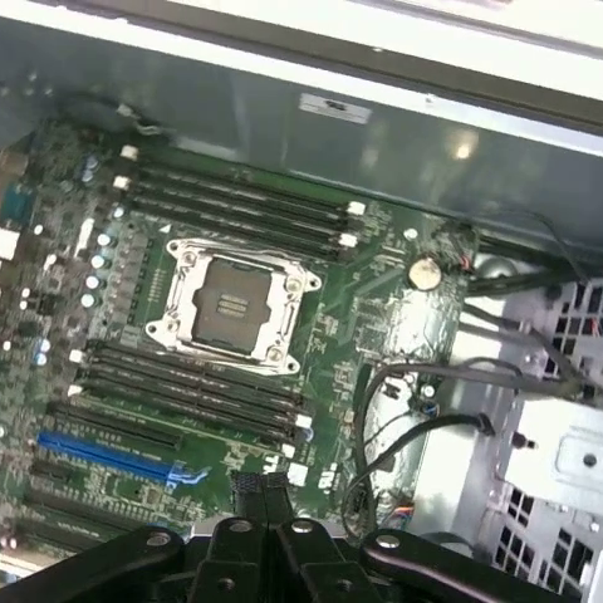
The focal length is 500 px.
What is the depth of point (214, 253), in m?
0.321
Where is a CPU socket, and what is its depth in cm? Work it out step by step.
Location: (233, 304)
Endpoints: (171, 289), (295, 321)
Apparent size = sqrt((295 - 171)^2 + (321 - 289)^2) = 128 px
Real size ≈ 8.3 cm
Depth = focal length * real size / apparent size = 500 * 8.3 / 128 = 32.4 cm
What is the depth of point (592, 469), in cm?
23.2
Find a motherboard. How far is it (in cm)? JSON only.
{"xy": [196, 307], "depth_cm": 32.1}
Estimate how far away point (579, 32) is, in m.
0.336
